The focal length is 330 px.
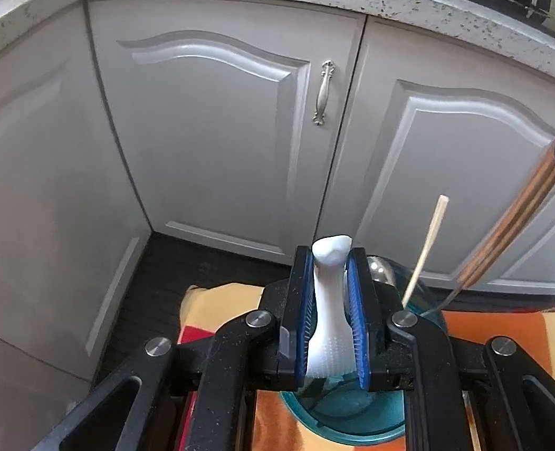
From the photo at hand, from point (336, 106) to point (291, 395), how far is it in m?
0.39

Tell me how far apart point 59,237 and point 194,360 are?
0.58m

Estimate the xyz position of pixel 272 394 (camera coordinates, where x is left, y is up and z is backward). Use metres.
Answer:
(0.010, -0.164, -0.286)

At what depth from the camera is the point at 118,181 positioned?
0.68m

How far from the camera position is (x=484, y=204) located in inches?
21.12

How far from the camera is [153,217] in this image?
0.85 metres

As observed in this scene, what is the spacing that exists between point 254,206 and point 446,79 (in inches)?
17.91

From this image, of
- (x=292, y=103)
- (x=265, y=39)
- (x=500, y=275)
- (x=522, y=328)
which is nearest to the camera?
(x=522, y=328)

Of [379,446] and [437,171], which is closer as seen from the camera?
[379,446]

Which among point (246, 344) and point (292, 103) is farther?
point (292, 103)

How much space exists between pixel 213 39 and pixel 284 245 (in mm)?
513

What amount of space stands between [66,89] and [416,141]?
1.922 ft

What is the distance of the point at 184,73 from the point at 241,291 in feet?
1.12

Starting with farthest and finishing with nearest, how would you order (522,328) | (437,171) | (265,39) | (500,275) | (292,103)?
(500,275) → (437,171) → (292,103) → (265,39) → (522,328)

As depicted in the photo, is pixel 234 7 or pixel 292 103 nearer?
pixel 234 7

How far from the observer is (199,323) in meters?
0.33

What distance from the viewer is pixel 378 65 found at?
1.246 ft

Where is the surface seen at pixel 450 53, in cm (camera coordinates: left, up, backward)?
(-21.9, 22.0, -33.2)

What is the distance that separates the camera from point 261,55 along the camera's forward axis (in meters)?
0.41

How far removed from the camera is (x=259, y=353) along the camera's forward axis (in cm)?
7.9

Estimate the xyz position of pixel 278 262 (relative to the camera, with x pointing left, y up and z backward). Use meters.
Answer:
(-0.002, -0.099, -0.868)

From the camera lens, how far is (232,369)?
0.07 meters

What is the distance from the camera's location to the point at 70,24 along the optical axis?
0.36 meters
